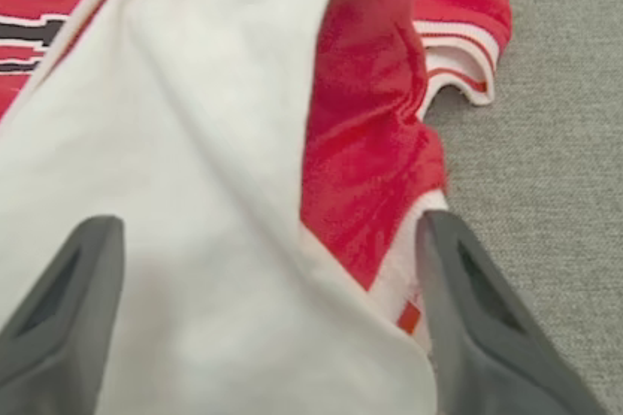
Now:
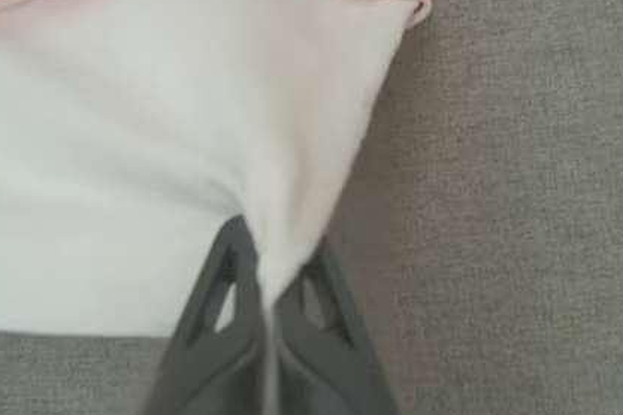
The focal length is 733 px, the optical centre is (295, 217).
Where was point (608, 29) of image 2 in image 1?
[577, 341]
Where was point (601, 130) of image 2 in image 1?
out of view
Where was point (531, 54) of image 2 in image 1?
hidden
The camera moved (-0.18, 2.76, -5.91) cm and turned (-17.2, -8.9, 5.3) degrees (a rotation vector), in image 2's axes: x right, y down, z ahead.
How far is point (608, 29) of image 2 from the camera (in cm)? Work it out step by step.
Match in image 1: (577, 341)
Lens distortion: small
With the camera's turn undone = (577, 341) rotated by (17.2, 8.9, -5.3) degrees = (718, 86)
Disparity in x = 718 - 608 = 110 px
Pixels from centre = 718 - 295 = 423 px
Depth = (focal length * move right - pixels from centre * move ahead) / disparity = (733 * (-0.18) - 423 * (-5.91)) / 110 = (-131.94 - (-2499.93)) / 110 = 2367.99 / 110 = 21.5 cm
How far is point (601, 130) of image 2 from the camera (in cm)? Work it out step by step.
Match in image 1: out of view, so can't triangulate
Depth ≈ 20.8 cm
